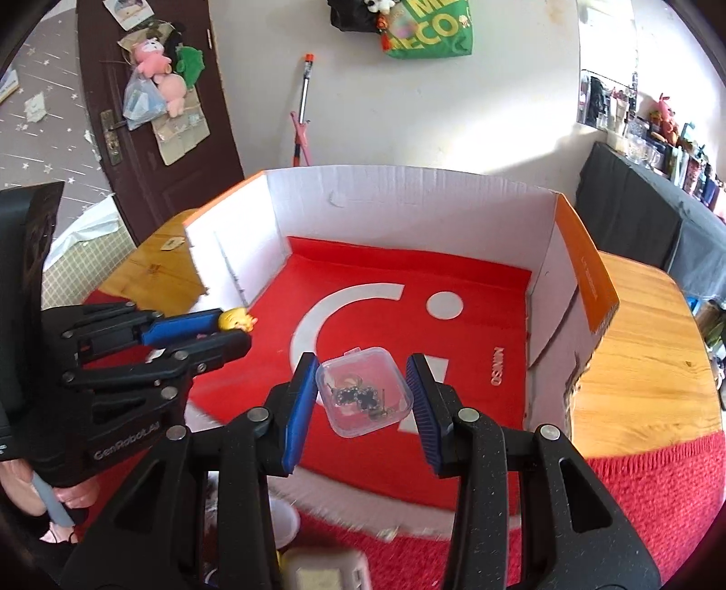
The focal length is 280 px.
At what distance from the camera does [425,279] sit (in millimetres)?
254

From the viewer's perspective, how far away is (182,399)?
0.091m

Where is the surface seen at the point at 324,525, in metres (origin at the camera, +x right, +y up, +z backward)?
(-0.023, -0.143, -0.124)

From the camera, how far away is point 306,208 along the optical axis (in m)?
0.253

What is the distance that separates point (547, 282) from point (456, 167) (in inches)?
43.33

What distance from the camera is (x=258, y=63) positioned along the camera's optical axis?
1004 mm

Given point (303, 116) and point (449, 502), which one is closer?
point (449, 502)

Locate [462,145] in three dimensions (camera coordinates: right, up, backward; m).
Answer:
(0.430, 0.616, -1.032)

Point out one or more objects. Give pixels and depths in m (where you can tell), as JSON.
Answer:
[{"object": "small clear plastic case", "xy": [363, 390]}, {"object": "box", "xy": [409, 191], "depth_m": 0.211}, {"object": "red knitted cloth", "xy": [658, 490]}, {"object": "wooden table", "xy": [635, 345]}, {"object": "white cup", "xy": [284, 522], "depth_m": 0.119}]

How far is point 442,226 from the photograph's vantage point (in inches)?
8.52

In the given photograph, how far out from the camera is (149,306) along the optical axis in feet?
0.969

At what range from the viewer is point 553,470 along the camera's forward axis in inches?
1.86

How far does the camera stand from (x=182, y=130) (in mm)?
1010

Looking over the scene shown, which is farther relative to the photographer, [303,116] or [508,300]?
[303,116]

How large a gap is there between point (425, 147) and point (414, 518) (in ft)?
4.149

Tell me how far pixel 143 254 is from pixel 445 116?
1149 millimetres

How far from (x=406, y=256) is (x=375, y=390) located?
0.165 metres

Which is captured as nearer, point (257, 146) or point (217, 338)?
point (217, 338)
